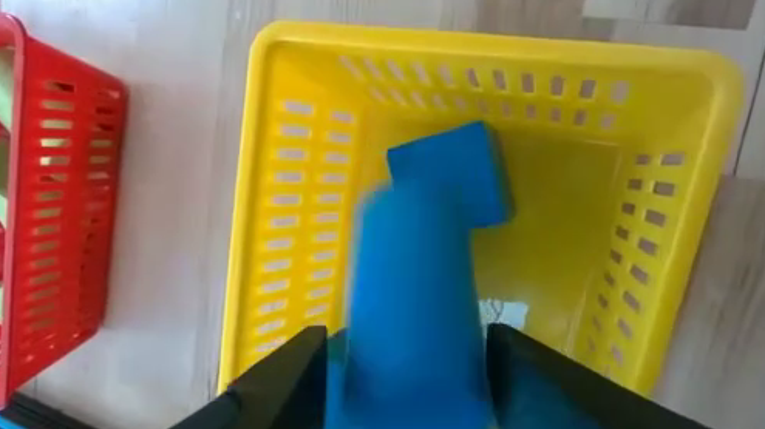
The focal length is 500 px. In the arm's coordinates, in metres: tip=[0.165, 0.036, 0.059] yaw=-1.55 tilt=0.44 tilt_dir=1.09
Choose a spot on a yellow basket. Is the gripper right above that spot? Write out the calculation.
Yellow basket: pixel (673, 167)
Where the gripper would land: (412, 350)
Error right in the picture ≈ 0.052 m
Error up in the picture ≈ 0.040 m
Picture right, in the arm's axes = (cos(yaw), sin(yaw)) = (cos(-1.55), sin(-1.55)) = (0.021, -1.000)
Picture up, in the arm's axes = (-sin(yaw), cos(yaw)) = (1.000, 0.021)
Move = error right × picture right + error up × picture up = 0.052 × (0.021, -1.000) + 0.040 × (1.000, 0.021) = (0.041, -0.051) m
Goal = tip + move = (0.165, 0.036) + (0.041, -0.051) = (0.206, -0.015) m
Length of the move = √(0.041² + (-0.051)²) = 0.065 m
Lined up (within 0.02 m)? 0.065 ≥ 0.02, so no
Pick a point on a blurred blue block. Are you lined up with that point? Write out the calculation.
Blurred blue block: pixel (410, 344)
Where the gripper would land: (412, 350)
Error right in the picture ≈ 0.003 m
Error up in the picture ≈ 0.005 m
Picture right, in the arm's axes = (cos(yaw), sin(yaw)) = (cos(-1.55), sin(-1.55)) = (0.021, -1.000)
Picture up, in the arm's axes = (-sin(yaw), cos(yaw)) = (1.000, 0.021)
Move = error right × picture right + error up × picture up = 0.003 × (0.021, -1.000) + 0.005 × (1.000, 0.021) = (0.005, -0.003) m
Goal = tip + move = (0.165, 0.036) + (0.005, -0.003) = (0.170, 0.033) m
Length of the move = √(0.005² + (-0.003)²) = 0.006 m
Lined up (within 0.02 m)? 0.006 < 0.02, so yes
